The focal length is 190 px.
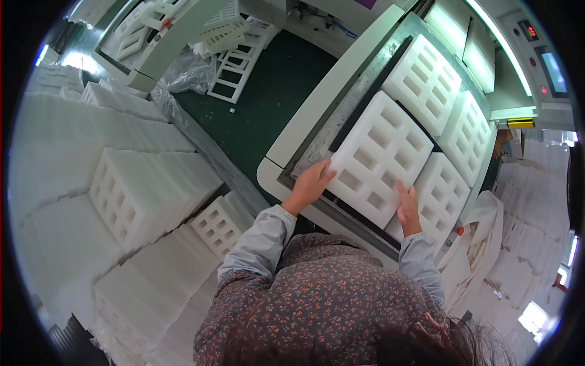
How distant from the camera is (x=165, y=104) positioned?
108.7cm

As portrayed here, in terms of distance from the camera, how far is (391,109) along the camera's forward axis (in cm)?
42.0

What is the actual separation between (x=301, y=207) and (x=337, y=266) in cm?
18.8

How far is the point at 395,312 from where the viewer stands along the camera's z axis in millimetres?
176

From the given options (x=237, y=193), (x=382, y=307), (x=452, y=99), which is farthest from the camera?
(x=237, y=193)

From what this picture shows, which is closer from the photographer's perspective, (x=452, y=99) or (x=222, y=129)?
(x=452, y=99)

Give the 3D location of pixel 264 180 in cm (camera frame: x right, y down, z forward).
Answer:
(-8.3, -2.4, 48.7)

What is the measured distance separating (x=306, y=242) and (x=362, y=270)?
0.255 m

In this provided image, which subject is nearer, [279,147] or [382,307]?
[382,307]

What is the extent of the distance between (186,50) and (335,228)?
70.29 inches

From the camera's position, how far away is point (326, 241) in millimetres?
459

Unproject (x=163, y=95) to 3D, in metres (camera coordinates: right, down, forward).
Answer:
(-1.060, -0.741, 1.071)

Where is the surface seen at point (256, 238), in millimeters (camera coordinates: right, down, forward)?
(-81, 101, 371)

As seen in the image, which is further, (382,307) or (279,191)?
(279,191)

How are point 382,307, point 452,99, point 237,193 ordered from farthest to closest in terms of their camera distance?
point 237,193 > point 452,99 > point 382,307

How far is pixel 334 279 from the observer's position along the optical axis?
21.4cm

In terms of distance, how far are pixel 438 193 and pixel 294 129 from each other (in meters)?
0.492

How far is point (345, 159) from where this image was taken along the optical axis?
446 mm

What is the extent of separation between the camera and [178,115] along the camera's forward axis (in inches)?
42.82

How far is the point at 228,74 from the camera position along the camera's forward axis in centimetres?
115.7

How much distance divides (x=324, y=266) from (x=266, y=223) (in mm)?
179

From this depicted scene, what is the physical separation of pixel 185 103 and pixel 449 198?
5.743 feet

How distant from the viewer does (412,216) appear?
0.404m
